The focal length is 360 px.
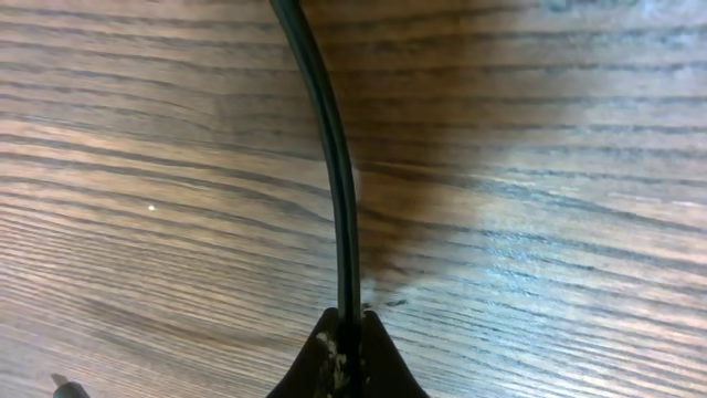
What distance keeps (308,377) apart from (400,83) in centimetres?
5.7

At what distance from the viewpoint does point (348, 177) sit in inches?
3.24

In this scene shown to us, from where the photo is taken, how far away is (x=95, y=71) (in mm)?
90

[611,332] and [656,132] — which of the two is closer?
[656,132]

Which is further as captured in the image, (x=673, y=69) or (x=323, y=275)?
(x=323, y=275)

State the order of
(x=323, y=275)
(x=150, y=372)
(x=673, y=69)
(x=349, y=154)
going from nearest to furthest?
(x=673, y=69) → (x=349, y=154) → (x=323, y=275) → (x=150, y=372)

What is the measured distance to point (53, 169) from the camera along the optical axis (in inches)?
4.46

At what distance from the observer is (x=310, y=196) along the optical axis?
9.3 centimetres

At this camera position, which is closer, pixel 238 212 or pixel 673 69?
pixel 673 69

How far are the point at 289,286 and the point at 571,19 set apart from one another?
0.316 ft

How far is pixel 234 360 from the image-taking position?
0.143 meters

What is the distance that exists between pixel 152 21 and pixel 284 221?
2.22 inches

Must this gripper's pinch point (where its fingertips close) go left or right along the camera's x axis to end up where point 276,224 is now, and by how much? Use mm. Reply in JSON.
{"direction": "left", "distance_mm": 21}

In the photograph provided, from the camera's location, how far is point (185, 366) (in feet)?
0.510

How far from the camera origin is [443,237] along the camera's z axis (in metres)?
0.089

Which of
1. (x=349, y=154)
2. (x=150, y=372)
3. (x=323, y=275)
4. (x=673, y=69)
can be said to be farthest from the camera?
(x=150, y=372)

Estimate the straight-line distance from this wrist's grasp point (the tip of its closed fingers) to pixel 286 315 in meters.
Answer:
0.033

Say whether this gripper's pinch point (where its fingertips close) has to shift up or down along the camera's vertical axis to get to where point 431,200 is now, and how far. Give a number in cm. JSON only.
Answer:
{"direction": "up", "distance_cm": 3.4}

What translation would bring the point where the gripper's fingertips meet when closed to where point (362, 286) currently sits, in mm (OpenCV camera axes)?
(3, -9, 8)

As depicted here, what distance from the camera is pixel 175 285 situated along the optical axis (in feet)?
0.418

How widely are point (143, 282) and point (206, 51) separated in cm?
9.3

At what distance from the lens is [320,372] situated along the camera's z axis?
62 mm

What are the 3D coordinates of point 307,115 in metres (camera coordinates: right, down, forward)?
(-0.011, -0.019, 0.082)

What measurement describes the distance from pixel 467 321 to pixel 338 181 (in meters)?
0.055

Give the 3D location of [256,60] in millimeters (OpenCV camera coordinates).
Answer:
(-21, -30, 78)

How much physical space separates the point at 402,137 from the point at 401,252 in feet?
0.103

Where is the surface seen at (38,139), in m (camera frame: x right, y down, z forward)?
(-0.097, -0.018, 0.108)
